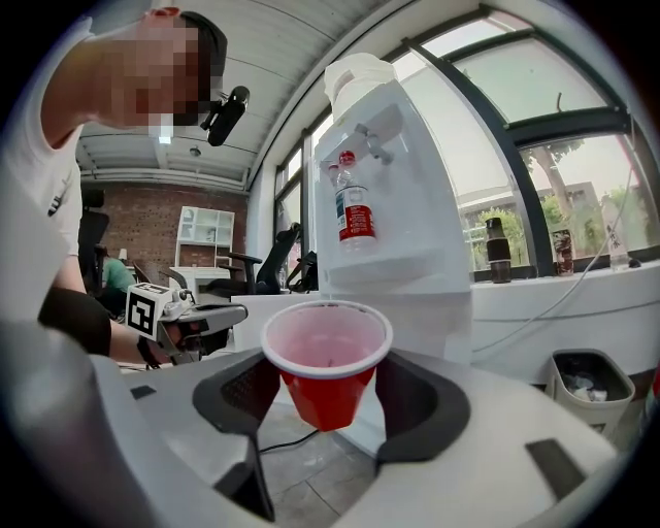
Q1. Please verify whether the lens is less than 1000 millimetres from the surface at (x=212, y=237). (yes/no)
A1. No

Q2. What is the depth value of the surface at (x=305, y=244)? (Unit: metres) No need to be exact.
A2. The depth is 1.52 metres.

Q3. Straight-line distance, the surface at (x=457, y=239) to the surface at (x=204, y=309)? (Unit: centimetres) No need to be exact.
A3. I'd say 38 centimetres.

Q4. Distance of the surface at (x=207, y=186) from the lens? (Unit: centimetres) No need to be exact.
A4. Looks like 225 centimetres.

